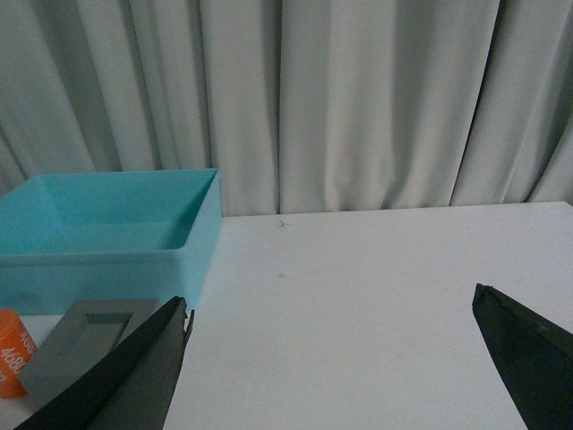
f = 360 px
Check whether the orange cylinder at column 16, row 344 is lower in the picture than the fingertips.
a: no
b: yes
b
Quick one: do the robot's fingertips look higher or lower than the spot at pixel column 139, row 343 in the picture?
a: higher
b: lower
a
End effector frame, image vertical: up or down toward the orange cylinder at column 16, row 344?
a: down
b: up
a
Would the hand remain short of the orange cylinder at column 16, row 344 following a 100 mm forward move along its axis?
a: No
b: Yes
b
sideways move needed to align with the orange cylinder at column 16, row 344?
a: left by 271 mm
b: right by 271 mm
a
